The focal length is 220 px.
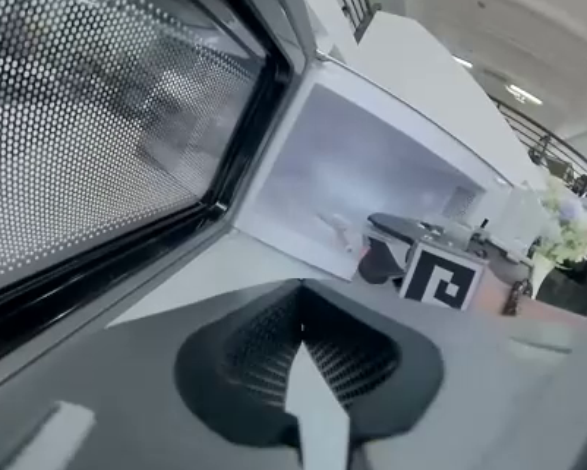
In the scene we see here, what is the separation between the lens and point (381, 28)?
2317 mm

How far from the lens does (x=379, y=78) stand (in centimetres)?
246.0

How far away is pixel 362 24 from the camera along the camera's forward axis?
2572 mm

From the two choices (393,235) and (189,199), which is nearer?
(189,199)

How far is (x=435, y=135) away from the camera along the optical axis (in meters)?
0.216

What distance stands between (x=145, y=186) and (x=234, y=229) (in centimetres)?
17.1

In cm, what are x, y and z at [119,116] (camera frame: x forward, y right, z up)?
(7.6, -8.1, 4.8)

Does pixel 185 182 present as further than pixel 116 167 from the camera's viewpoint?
Yes

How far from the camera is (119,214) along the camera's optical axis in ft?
0.387

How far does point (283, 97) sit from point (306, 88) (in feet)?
0.167

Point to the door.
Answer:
[31,98]

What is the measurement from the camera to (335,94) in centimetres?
20.4

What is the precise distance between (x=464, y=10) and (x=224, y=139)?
552.3 cm

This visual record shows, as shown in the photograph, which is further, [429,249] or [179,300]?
[179,300]

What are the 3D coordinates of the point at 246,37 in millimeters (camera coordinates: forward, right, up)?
(97, -31, 116)

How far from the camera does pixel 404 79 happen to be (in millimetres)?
2314

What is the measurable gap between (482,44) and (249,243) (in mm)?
5896

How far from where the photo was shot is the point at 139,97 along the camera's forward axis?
0.077 metres
